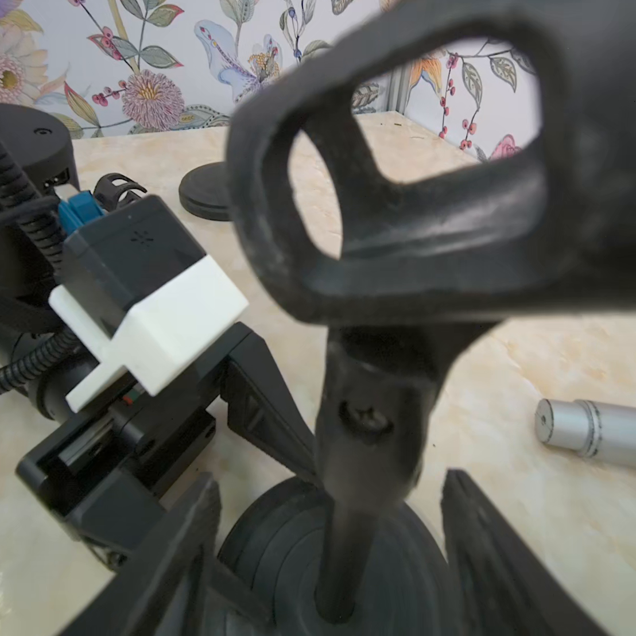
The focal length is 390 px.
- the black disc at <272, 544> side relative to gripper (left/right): left
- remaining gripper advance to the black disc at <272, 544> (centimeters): 3.9
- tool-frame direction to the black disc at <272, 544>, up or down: down
